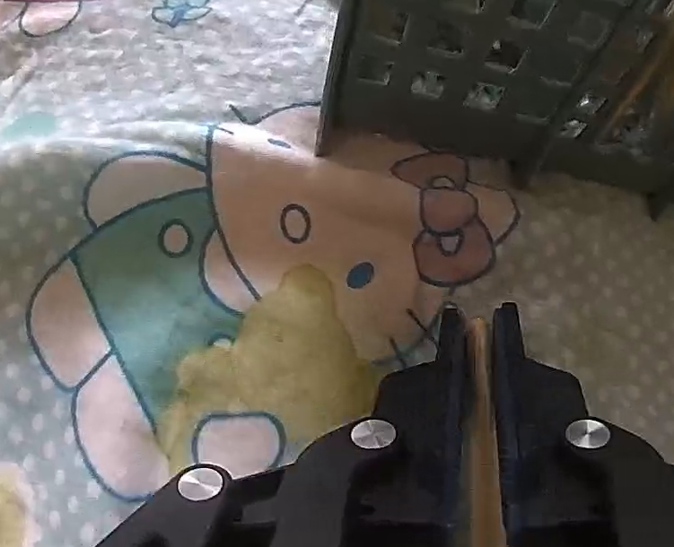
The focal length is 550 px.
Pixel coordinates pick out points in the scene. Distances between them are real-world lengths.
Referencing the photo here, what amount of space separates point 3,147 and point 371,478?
0.109 metres

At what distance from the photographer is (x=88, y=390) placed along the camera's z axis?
10.9 centimetres

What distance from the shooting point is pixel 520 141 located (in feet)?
0.465

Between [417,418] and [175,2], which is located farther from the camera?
[175,2]

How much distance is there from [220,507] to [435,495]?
0.099 feet

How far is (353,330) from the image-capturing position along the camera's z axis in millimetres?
124

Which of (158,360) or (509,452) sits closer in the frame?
(509,452)

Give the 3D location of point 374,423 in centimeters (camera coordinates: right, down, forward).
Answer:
(0.5, 2.3, 8.4)

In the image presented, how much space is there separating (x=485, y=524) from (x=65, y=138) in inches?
4.99

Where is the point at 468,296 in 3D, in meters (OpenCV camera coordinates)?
(0.031, 0.006, 0.131)

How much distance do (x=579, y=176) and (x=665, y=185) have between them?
0.099 ft

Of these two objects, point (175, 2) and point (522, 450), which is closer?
point (522, 450)

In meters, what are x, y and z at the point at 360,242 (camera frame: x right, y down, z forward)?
(0.006, -0.007, 0.133)

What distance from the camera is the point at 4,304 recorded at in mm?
113

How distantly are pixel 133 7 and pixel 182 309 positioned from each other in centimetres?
10.0

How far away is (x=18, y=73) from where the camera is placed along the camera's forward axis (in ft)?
0.453

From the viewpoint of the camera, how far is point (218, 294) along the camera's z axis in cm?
12.3

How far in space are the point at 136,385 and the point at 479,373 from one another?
7.3cm

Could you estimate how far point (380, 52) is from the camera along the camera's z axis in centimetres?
11.9

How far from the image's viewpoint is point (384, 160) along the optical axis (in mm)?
143

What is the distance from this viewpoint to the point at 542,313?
13.1cm

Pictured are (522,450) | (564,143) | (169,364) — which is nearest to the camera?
(522,450)

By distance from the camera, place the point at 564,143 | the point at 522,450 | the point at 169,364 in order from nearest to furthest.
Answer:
the point at 522,450 < the point at 169,364 < the point at 564,143
